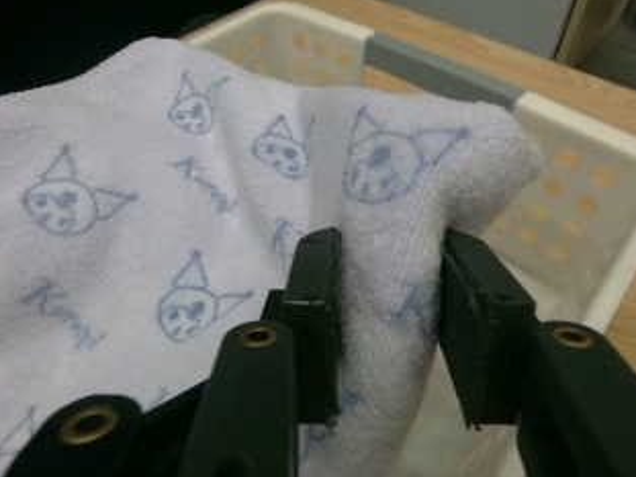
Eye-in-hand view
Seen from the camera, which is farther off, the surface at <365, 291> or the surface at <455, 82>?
The surface at <455, 82>, I'd say.
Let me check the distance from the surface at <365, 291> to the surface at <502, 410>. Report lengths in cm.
~3.4 centimeters
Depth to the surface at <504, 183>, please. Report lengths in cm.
Around 9.7 centimeters.
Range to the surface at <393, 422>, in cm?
It's roughly 8.9 centimeters from the lens.
